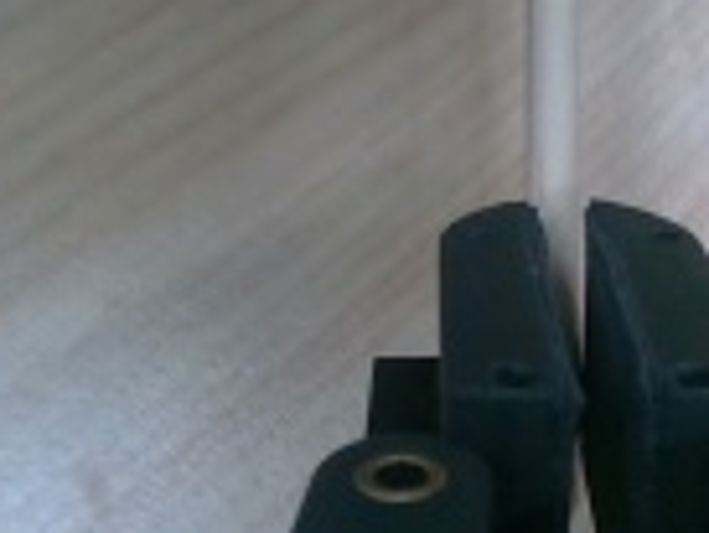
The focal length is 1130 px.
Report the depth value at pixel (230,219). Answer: Depth: 0.137 meters.
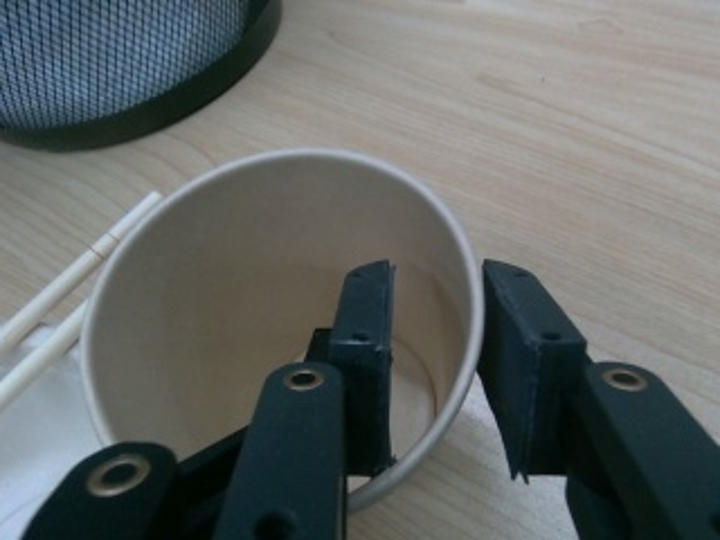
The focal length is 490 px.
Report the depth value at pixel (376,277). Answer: Depth: 0.094 meters.
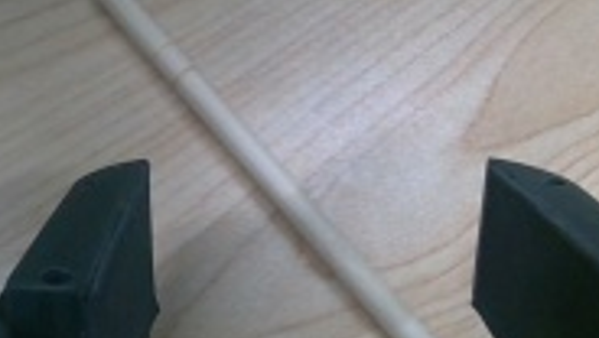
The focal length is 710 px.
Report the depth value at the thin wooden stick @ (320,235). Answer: Depth: 0.126 meters.
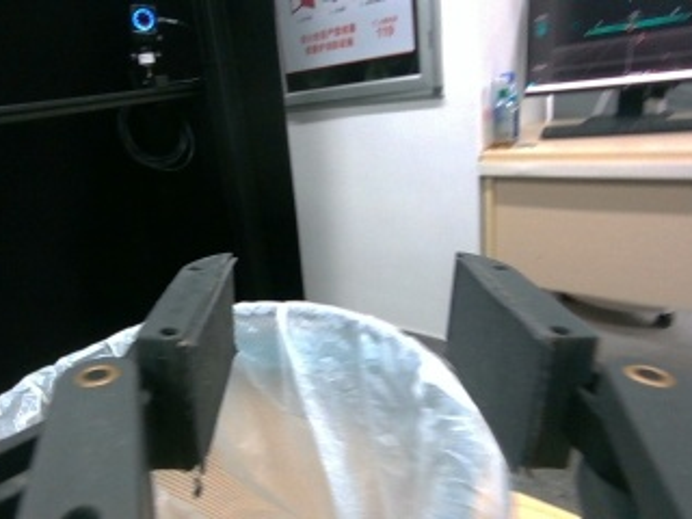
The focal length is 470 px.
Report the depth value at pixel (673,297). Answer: Depth: 1.287 meters.
